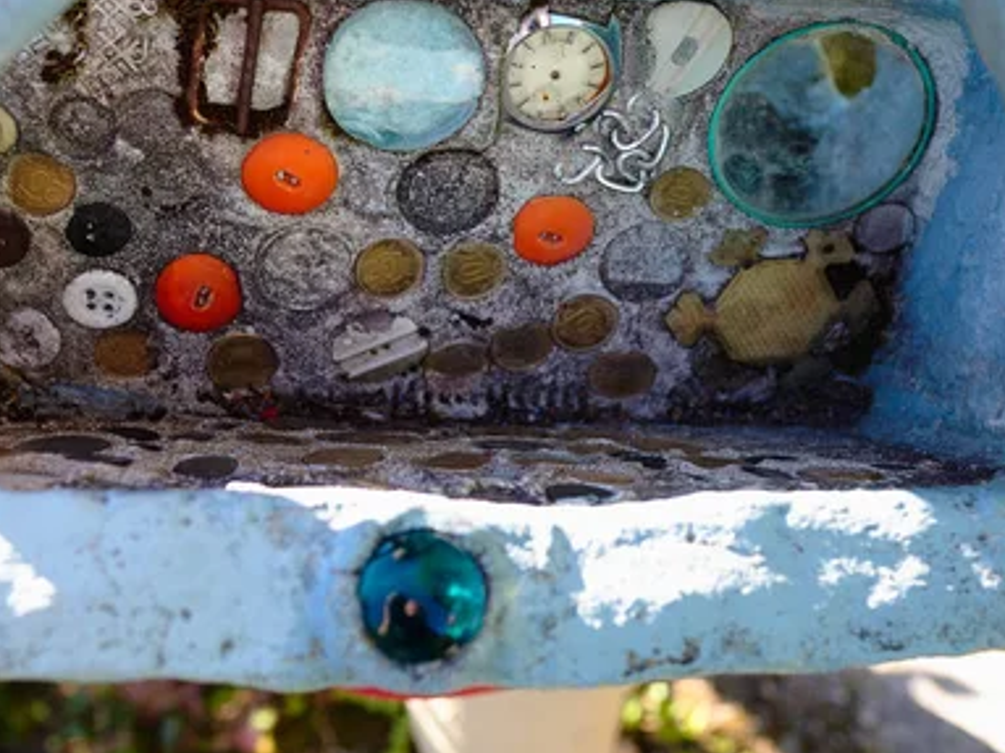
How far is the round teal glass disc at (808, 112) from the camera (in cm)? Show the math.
Edge pixels: (708, 124), (936, 124)
Actual size ~ 6.1 cm
Size in the image = 936 - 708 = 228 px
Focal length ~ 1080 px
Distance from the camera = focal length * actual size / size in the image = 1080 * 6.1 / 228 = 28.9 cm
